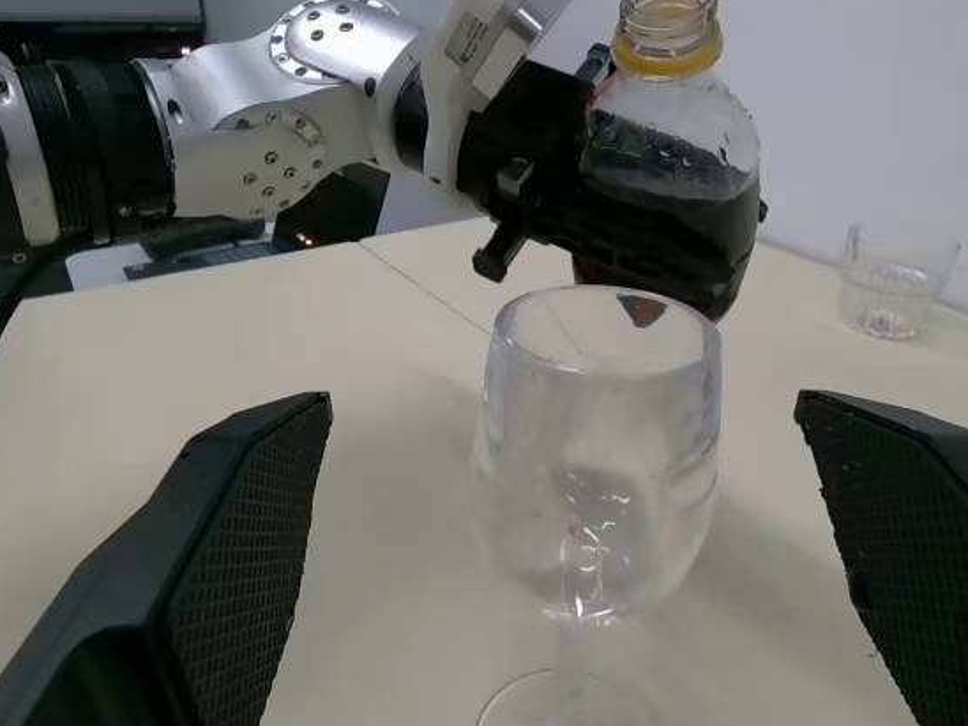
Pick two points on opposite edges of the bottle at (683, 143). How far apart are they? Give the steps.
True size ~ 5.4 cm
Opposite edges: (586, 137), (757, 148)
Apparent size = sqrt((757 - 586)**2 + (148 - 137)**2) = 171 px
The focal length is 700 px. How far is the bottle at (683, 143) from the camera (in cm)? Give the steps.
Distance from the camera = focal length * true size / apparent size = 700 * 5.4 / 171 = 22.1 cm
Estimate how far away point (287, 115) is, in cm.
27.0
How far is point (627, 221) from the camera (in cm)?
22.7
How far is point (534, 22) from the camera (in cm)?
19.3
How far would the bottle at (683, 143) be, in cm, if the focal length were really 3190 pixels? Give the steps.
Distance from the camera = focal length * true size / apparent size = 3190 * 5.4 / 171 = 100.7 cm
